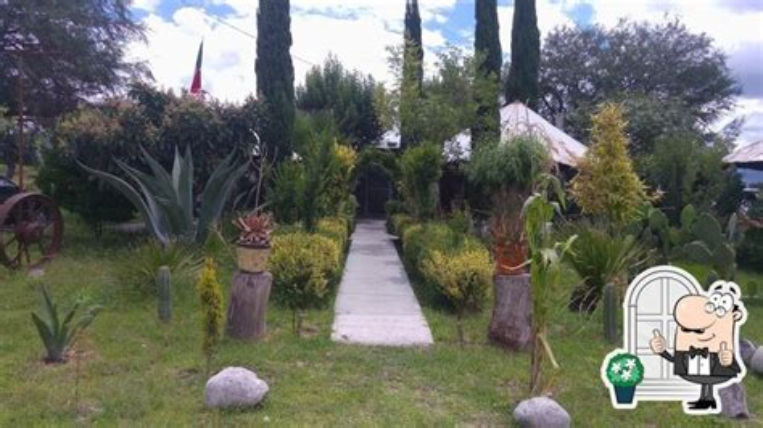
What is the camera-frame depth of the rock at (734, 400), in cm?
550.4
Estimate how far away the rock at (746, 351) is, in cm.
717.8
